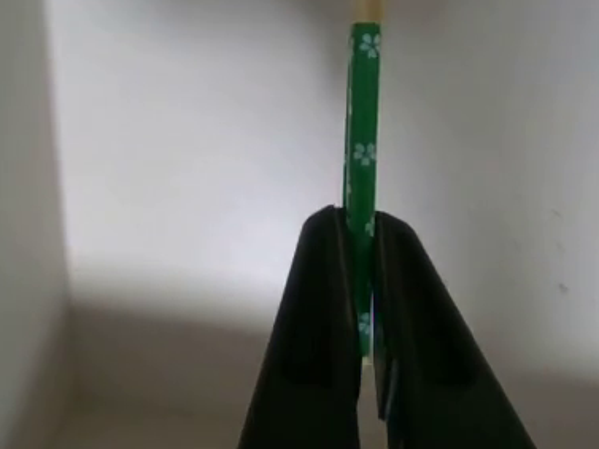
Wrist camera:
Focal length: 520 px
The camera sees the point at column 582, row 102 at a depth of 0.17 metres.
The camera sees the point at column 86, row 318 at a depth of 0.23 metres.
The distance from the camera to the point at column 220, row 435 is 0.25 metres.
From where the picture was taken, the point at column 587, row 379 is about 0.23 metres away.
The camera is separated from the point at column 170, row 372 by 0.25 metres.
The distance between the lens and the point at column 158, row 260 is 0.22 metres.
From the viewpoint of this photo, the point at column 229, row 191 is 0.20 metres away.
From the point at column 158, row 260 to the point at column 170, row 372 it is 0.06 metres.
